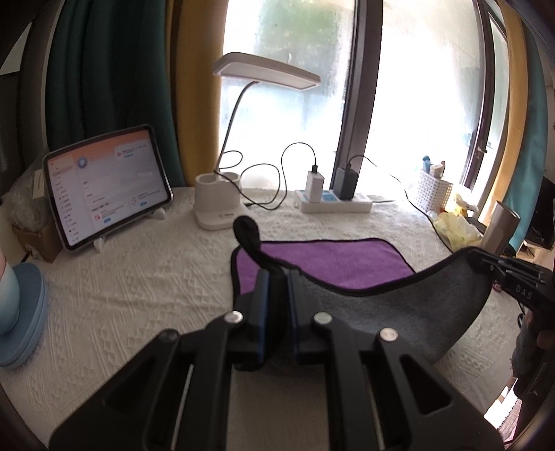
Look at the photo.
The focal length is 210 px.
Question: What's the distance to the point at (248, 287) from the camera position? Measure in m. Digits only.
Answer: 0.263

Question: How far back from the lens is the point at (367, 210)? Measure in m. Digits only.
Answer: 0.494

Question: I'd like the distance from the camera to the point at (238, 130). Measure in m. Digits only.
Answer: 0.555

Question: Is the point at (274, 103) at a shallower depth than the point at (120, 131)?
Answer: No

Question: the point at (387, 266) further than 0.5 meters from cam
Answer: No

